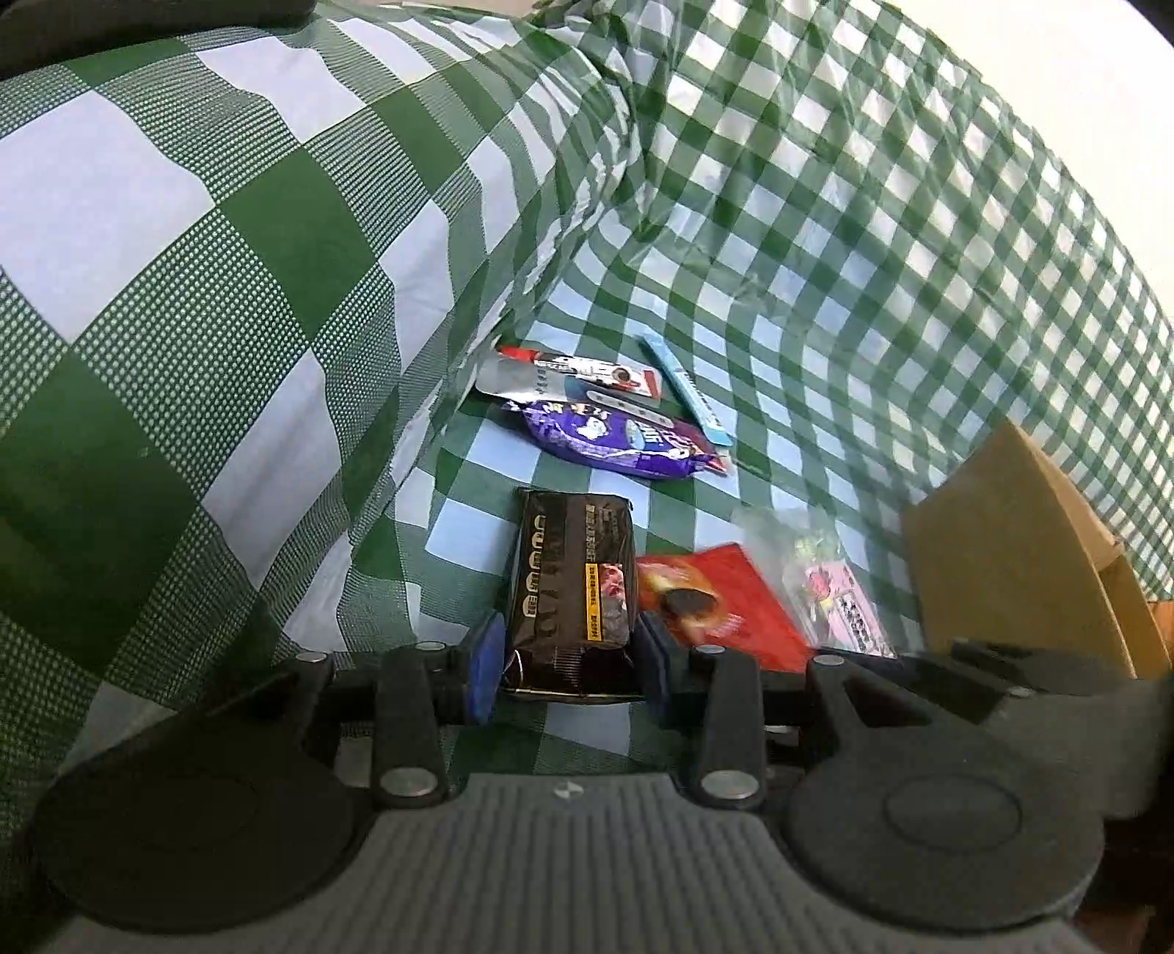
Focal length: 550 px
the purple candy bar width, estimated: 3.2 centimetres
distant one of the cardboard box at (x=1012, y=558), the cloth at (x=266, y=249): the cardboard box
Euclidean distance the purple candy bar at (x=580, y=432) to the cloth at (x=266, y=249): 21.0 centimetres
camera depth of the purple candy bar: 27.1 centimetres
